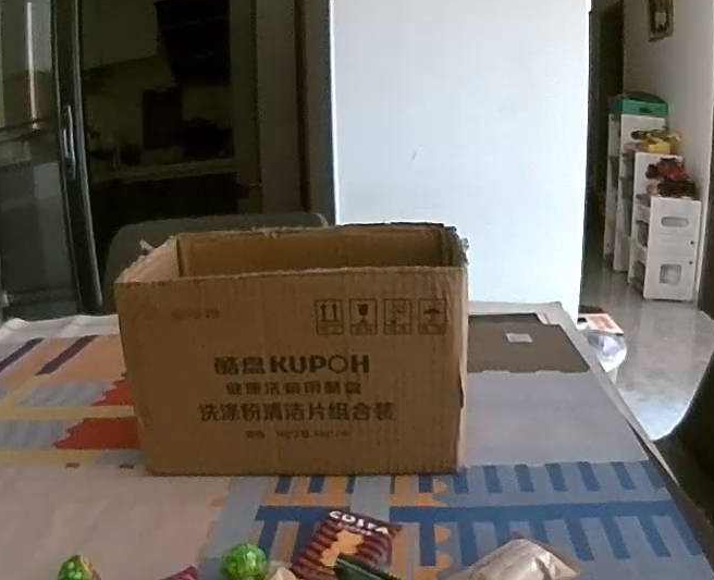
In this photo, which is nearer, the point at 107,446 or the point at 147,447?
the point at 147,447

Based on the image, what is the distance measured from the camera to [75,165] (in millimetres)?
1759

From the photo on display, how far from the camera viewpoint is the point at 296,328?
41.8cm

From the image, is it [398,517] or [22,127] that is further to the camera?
[22,127]

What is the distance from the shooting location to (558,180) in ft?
5.03

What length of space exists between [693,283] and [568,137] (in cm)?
240.3

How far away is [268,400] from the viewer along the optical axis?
436 millimetres

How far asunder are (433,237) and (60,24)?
5.272 ft

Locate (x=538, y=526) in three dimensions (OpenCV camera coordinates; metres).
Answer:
(0.110, 0.141, 0.379)

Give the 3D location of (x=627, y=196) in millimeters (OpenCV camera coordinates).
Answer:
(1627, -631, 3877)

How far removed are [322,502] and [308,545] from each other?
0.153 ft

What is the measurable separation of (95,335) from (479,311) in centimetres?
49.2

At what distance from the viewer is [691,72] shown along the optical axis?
134.73 inches

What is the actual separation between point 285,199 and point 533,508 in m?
1.46

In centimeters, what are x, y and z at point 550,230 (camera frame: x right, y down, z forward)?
(45.6, -15.4, 156.5)

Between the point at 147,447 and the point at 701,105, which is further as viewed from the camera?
the point at 701,105

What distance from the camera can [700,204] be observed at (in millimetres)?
3339

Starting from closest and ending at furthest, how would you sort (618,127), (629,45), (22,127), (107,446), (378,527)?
(378,527) → (107,446) → (22,127) → (618,127) → (629,45)

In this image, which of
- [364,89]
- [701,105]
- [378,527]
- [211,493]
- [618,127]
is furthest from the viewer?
[618,127]

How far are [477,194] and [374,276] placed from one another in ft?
3.96

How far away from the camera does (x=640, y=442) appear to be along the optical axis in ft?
1.56

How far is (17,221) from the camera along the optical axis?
184.7cm

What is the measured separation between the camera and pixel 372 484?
43.8cm
